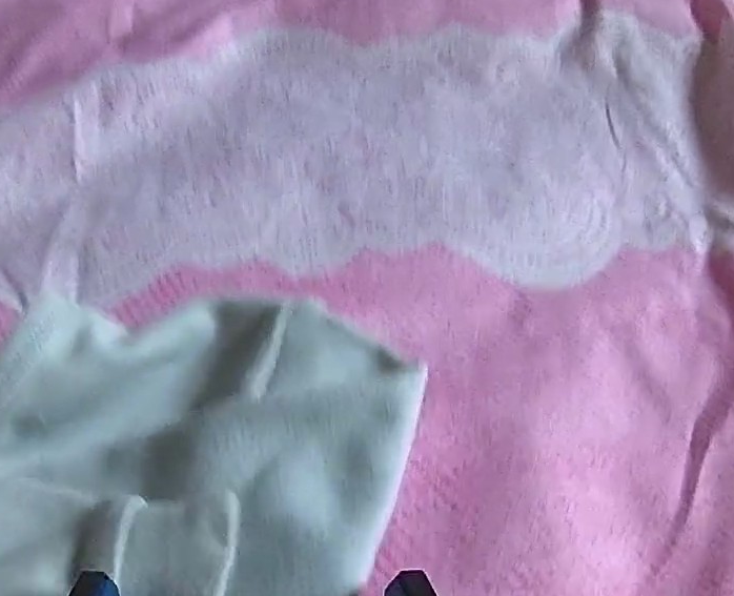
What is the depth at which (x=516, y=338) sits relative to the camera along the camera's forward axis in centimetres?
18.6

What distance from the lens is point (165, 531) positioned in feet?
0.416

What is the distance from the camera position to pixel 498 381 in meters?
0.174

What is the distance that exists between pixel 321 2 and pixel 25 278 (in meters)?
0.176

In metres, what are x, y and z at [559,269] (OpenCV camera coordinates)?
(0.063, -0.011, 0.208)

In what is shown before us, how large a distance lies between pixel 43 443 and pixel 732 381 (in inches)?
7.65

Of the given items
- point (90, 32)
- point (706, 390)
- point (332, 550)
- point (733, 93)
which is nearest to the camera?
point (332, 550)

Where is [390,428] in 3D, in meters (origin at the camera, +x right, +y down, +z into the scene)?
(0.006, 0.029, 0.143)

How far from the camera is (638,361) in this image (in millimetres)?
183

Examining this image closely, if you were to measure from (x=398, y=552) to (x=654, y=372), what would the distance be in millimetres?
96

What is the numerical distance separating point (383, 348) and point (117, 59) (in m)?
0.192

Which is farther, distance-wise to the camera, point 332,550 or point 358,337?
point 358,337

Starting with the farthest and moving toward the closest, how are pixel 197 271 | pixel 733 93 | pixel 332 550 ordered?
pixel 733 93, pixel 197 271, pixel 332 550

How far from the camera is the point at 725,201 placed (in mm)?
232

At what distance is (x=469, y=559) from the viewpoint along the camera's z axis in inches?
5.37

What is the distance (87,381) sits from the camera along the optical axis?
147mm

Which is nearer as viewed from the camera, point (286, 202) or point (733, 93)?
point (286, 202)

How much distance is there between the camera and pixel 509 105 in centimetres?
25.3

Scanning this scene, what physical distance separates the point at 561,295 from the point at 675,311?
0.041 m

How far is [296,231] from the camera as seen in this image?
211 mm

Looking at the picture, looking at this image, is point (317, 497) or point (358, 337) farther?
point (358, 337)

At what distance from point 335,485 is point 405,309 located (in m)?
0.069

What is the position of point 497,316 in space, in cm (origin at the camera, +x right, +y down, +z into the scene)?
(3.9, 0.5, 19.1)
